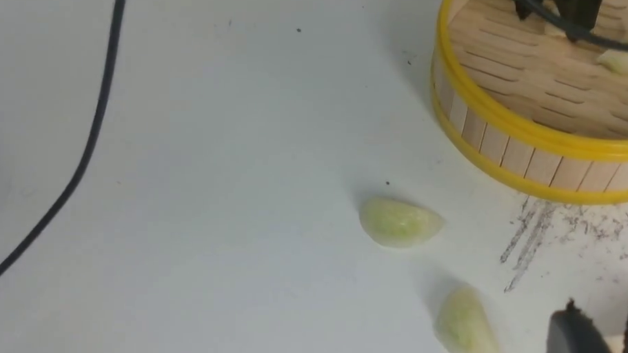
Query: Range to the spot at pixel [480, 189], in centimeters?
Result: 45.5 cm.
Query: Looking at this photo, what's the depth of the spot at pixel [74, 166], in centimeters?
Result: 50.4 cm.
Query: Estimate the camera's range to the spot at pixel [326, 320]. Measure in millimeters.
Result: 409 mm.
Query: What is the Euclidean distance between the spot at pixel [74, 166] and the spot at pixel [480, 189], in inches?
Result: 12.3 in.
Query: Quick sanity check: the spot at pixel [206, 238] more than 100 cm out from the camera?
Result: No.
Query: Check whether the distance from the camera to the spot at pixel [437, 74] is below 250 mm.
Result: No.
